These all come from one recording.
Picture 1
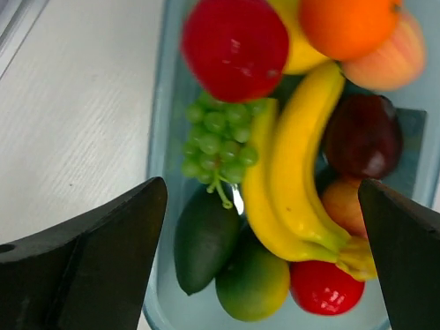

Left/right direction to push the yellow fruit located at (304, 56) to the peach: right.
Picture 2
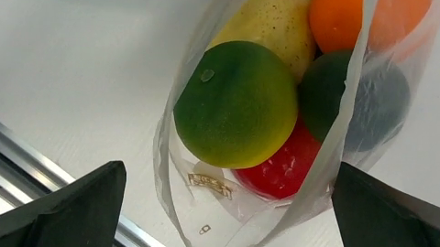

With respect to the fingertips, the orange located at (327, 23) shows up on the right side of the frame.
